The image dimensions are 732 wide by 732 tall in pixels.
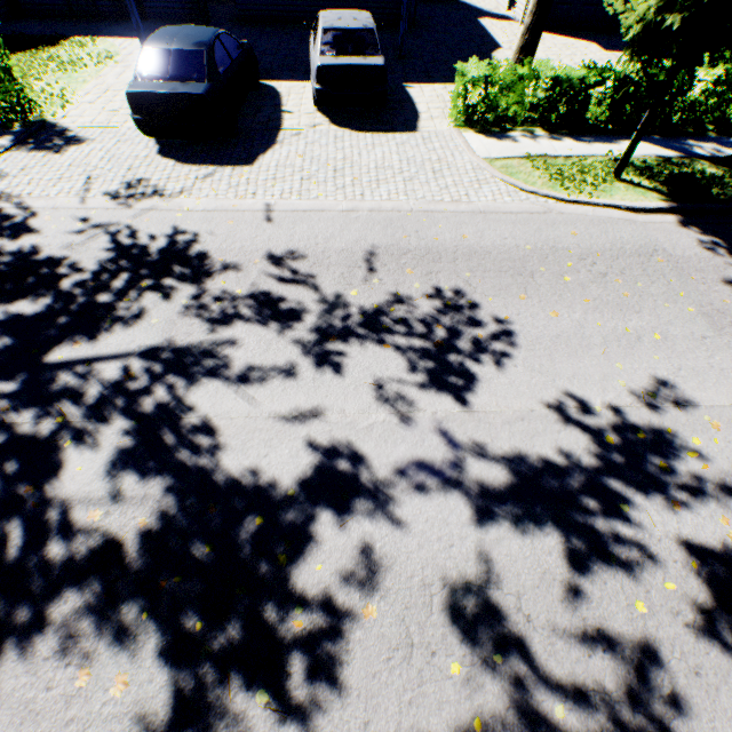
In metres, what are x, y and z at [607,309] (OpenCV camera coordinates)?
(3.72, -0.87, 5.63)

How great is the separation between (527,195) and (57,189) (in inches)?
368

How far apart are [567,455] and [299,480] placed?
121 inches

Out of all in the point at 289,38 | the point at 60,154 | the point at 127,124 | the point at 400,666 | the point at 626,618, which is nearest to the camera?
the point at 400,666

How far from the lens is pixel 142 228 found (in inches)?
255

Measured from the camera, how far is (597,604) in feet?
11.1

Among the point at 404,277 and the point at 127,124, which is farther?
the point at 127,124

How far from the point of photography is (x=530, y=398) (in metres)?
4.65

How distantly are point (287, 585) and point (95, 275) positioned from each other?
547cm

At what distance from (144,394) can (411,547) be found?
362 centimetres

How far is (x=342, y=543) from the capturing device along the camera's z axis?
3609 mm

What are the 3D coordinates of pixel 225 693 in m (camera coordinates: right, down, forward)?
(-1.13, 2.64, 2.95)

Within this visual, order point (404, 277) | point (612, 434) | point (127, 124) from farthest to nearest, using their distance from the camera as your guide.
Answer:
point (127, 124) > point (404, 277) > point (612, 434)

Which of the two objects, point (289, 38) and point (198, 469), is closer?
point (198, 469)

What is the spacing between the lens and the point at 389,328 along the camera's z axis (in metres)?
5.27

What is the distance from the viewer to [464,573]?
3.49 m

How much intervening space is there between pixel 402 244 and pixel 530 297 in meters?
2.32

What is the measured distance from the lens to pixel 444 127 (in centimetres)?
939

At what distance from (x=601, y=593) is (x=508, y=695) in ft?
4.14

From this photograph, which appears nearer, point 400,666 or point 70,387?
point 400,666

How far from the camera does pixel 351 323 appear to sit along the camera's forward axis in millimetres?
5309

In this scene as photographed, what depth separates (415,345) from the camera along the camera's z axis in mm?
5094

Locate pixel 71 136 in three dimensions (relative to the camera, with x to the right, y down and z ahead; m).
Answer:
(-6.80, -5.29, 8.45)
